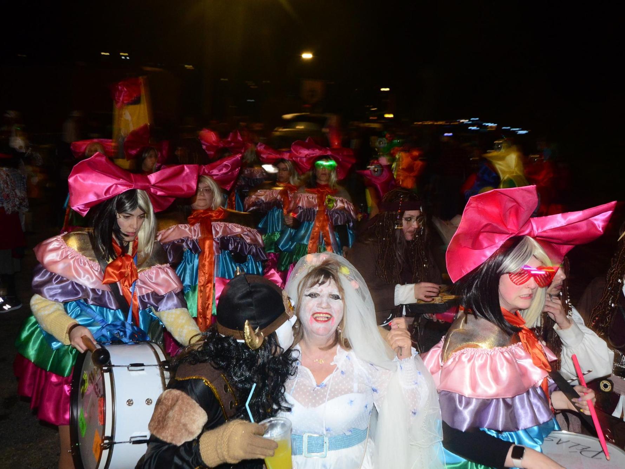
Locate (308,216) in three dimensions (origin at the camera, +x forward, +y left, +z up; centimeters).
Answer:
(706, 5, 25)

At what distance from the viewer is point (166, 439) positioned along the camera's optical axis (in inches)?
82.5

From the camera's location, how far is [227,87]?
25.7 m

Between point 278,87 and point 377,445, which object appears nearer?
point 377,445

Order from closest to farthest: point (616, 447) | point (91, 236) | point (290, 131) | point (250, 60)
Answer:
point (616, 447), point (91, 236), point (290, 131), point (250, 60)

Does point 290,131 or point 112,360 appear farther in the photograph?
point 290,131

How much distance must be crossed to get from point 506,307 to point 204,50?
69.8 ft

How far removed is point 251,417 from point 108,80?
69.7ft

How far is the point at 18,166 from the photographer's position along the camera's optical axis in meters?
10.1

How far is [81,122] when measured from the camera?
39.5 feet

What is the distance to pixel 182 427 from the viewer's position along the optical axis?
6.89ft

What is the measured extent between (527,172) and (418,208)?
6630 millimetres

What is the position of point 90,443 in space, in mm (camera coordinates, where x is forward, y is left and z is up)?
(2781, 1182, -1115)

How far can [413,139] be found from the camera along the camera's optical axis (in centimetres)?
1633

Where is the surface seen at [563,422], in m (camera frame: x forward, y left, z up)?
(3.44, -1.67, -1.25)

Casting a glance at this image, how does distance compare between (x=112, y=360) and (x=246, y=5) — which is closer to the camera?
(x=112, y=360)

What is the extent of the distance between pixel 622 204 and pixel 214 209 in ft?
25.5

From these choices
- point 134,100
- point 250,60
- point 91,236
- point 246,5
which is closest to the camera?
point 91,236

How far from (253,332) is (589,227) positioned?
5.60ft

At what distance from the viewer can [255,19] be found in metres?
22.2

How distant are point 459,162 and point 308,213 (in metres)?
6.08

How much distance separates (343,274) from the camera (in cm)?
267

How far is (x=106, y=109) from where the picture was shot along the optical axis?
20.9m
